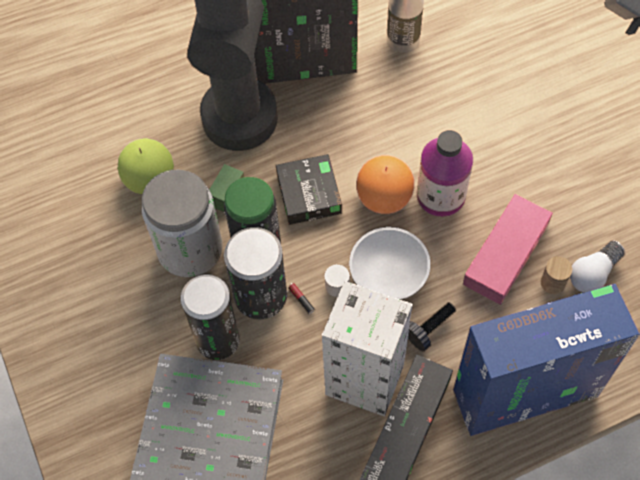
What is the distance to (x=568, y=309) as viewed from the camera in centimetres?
104.4

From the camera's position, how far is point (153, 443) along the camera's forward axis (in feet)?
3.793

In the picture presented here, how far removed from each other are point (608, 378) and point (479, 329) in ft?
0.661

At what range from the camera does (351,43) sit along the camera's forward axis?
4.475 ft

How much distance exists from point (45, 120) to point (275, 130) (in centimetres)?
31.4

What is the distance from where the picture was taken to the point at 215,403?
3.858 ft

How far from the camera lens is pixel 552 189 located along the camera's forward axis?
1332mm

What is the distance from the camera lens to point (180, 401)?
1178mm

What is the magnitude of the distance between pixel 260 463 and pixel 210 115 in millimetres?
469

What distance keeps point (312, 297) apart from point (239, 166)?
0.213m

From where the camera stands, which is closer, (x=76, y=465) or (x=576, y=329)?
(x=576, y=329)

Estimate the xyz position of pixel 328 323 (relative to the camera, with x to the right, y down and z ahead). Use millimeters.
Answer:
(9, 85, 1053)

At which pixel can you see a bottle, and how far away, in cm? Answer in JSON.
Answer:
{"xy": [444, 174], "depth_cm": 123.4}

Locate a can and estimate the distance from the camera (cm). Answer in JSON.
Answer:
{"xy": [210, 317], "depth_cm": 111.9}

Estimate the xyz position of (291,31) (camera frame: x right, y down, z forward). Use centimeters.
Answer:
(-3.7, -26.8, 132.6)

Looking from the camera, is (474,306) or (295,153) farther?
(295,153)

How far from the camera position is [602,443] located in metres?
2.058

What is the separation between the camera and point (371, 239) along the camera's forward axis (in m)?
1.283
